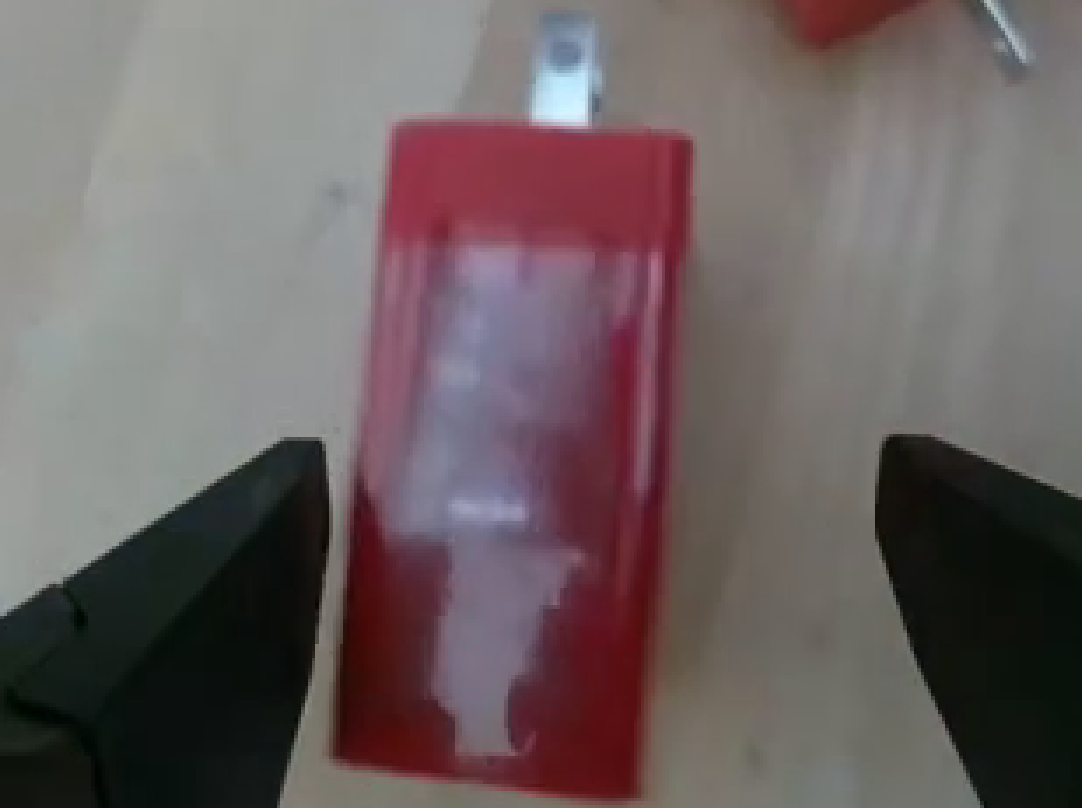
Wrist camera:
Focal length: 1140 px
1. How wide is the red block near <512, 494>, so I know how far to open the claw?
Approx. 2.8 centimeters.
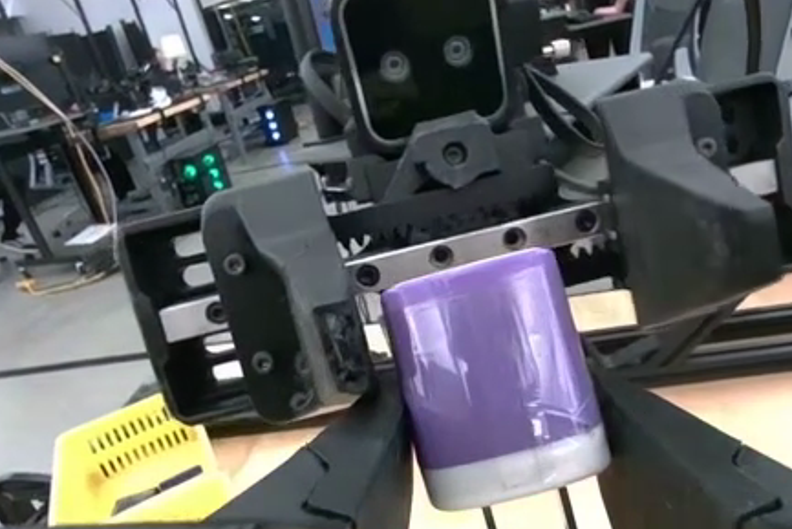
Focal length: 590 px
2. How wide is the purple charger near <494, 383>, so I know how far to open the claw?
Approx. 2.8 centimeters.
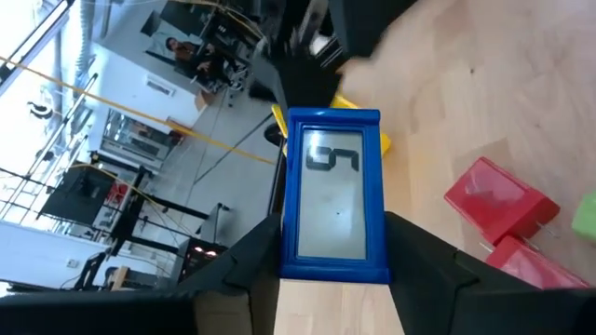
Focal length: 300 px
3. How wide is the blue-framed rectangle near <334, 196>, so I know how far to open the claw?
Approx. 3.2 centimeters.
